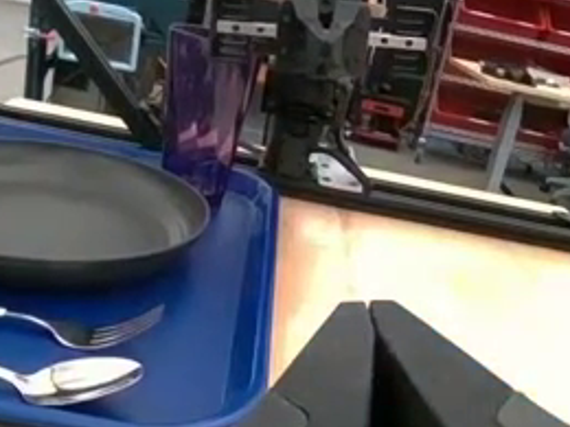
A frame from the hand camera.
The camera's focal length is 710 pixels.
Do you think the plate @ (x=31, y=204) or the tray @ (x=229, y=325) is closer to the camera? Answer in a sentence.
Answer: From the camera's viewpoint, the closer of the plate @ (x=31, y=204) and the tray @ (x=229, y=325) is the tray.
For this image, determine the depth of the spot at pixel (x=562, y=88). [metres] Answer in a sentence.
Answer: As far as I can tell, the spot at pixel (x=562, y=88) is 3.265 m from the camera.
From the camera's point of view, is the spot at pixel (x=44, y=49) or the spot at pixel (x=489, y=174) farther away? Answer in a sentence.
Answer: Between the spot at pixel (x=489, y=174) and the spot at pixel (x=44, y=49), the object deeper in the scene is the spot at pixel (x=489, y=174).
